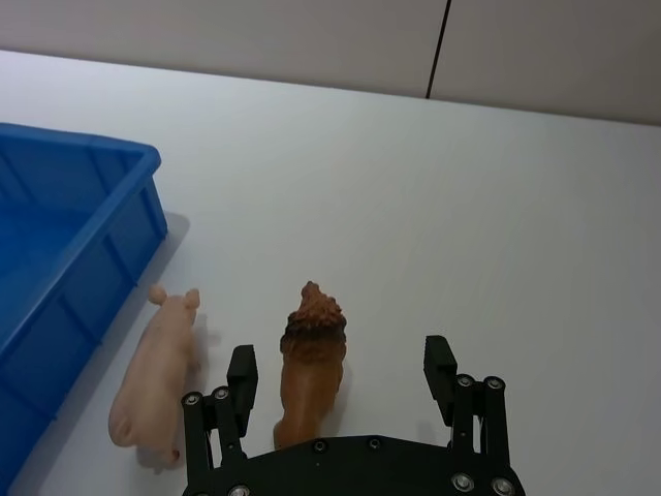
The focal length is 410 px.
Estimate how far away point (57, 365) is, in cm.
22.2
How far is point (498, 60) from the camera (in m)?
0.451
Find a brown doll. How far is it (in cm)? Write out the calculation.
Pixel: (313, 343)
Opposite edges: (283, 364), (342, 368)
Size in pixels = √((342 - 283)² + (368 - 364)²) = 59 px
Actual size ≈ 2.9 cm
Distance from the camera = focal length × actual size / size in pixels = 410 × 2.9 / 59 = 20.2 cm
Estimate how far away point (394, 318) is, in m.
0.280
